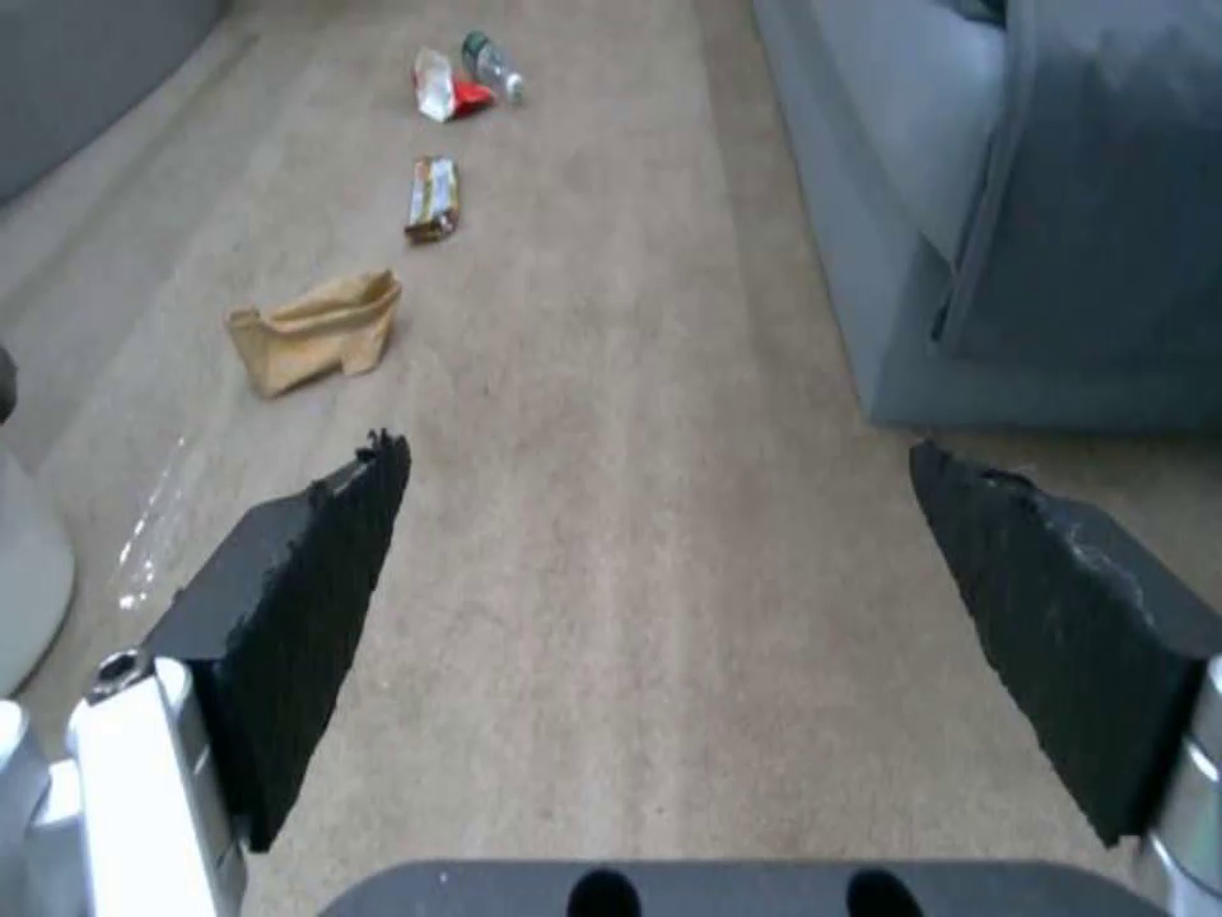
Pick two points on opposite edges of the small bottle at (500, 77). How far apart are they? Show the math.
Physical span ≈ 14.4 cm
Endpoints: (464, 41), (522, 99)
Span in the image = sqrt((522 - 464)^2 + (99 - 41)^2) = 82 px
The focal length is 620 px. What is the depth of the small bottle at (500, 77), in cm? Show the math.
Distance from the camera = focal length * physical span / span in the image = 620 * 14.4 / 82 = 108.9 cm
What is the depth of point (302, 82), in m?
1.200
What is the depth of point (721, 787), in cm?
45.4
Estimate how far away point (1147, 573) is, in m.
0.080
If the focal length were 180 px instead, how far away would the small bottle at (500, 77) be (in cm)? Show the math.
Distance from the camera = focal length * physical span / span in the image = 180 * 14.4 / 82 = 31.6 cm
